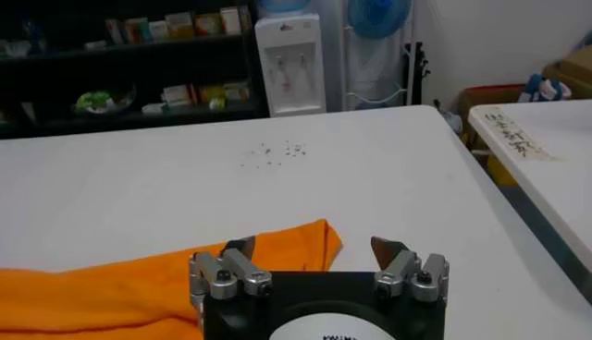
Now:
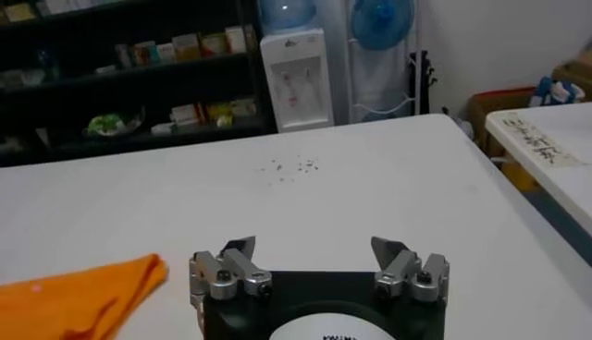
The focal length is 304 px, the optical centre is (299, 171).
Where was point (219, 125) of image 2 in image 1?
[212, 107]
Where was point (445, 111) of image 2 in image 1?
[436, 103]
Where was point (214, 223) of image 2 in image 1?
[203, 202]
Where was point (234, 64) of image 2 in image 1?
[228, 45]
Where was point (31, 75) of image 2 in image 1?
[17, 46]
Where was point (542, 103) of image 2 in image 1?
[530, 99]
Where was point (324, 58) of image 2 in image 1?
[319, 45]
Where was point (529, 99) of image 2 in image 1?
[518, 95]
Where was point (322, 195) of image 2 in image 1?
[309, 179]
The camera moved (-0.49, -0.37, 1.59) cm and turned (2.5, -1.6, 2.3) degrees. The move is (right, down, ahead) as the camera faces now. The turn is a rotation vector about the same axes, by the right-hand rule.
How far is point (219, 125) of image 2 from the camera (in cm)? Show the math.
In image 1: (212, 107)
Lens distortion: small
Without the rotation = (212, 107) rotated by (-2.5, 1.6, -2.3) degrees = (220, 124)
Parallax in x = 220 − 219 = 1 px, too small to triangulate
Depth ≈ 170.4 cm
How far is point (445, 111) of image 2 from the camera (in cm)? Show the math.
In image 1: (436, 103)
Lens distortion: small
Without the rotation = (436, 103) rotated by (-2.5, 1.6, -2.3) degrees = (442, 110)
Parallax in x = 442 − 445 = -3 px, too small to triangulate
Depth ≈ 170.2 cm
